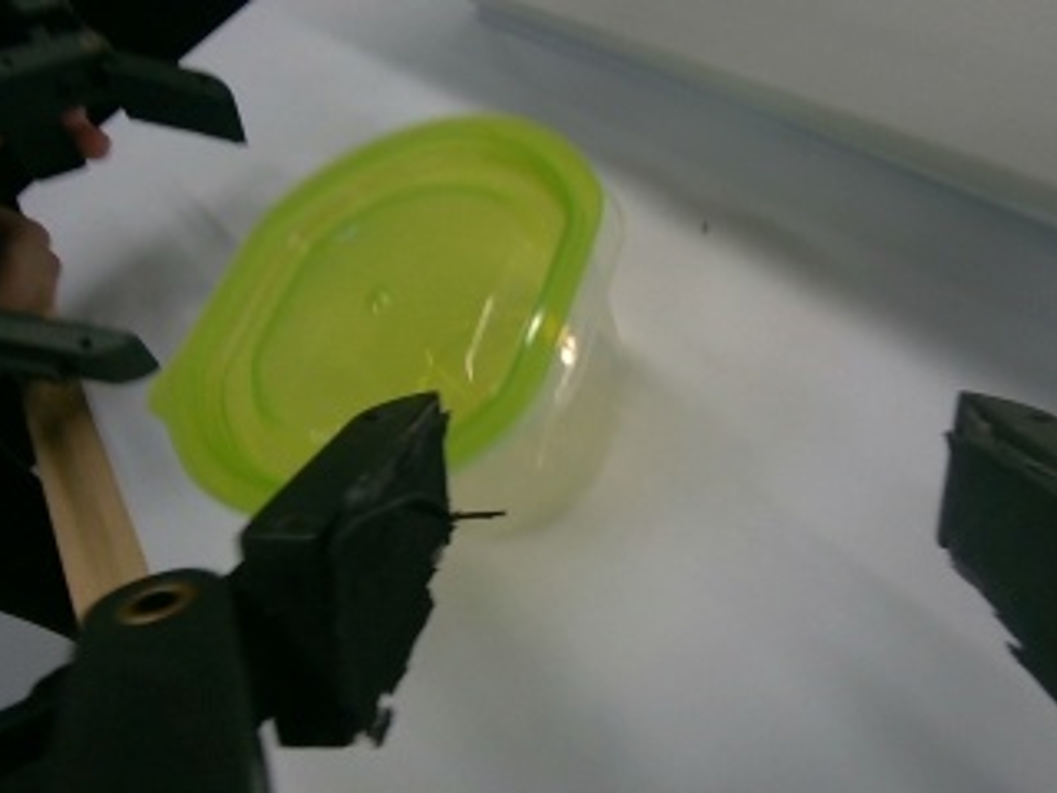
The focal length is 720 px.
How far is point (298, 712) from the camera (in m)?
0.07
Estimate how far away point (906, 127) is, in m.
0.19
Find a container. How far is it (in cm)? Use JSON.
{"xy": [414, 299], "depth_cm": 16.0}
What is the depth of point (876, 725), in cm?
14.1
